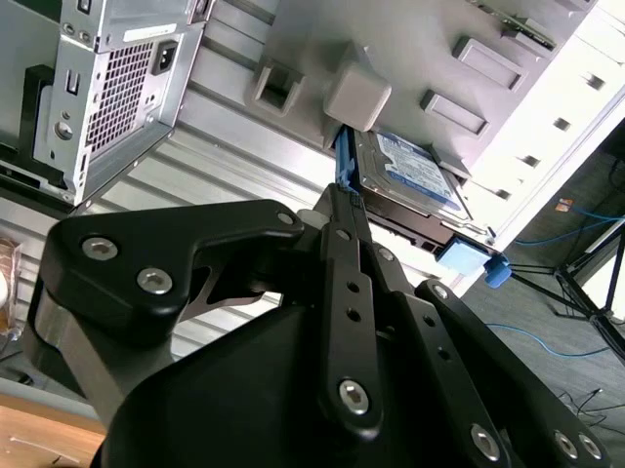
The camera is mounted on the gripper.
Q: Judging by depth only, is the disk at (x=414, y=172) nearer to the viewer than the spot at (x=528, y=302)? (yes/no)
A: Yes
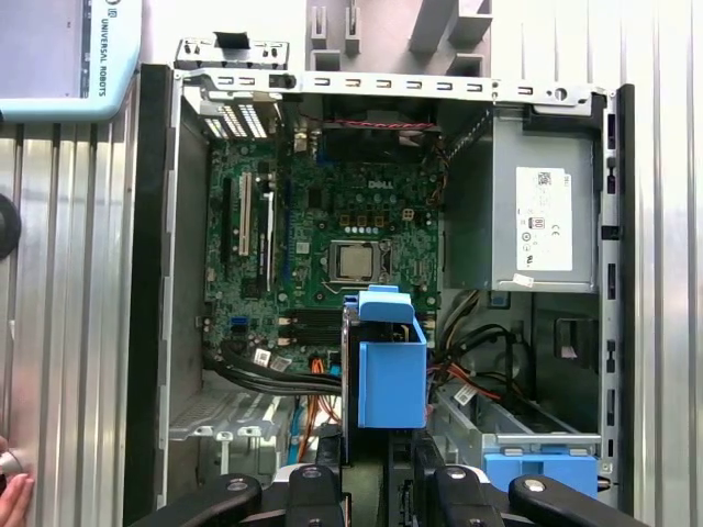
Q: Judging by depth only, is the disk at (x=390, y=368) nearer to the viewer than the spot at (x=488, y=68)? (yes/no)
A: Yes
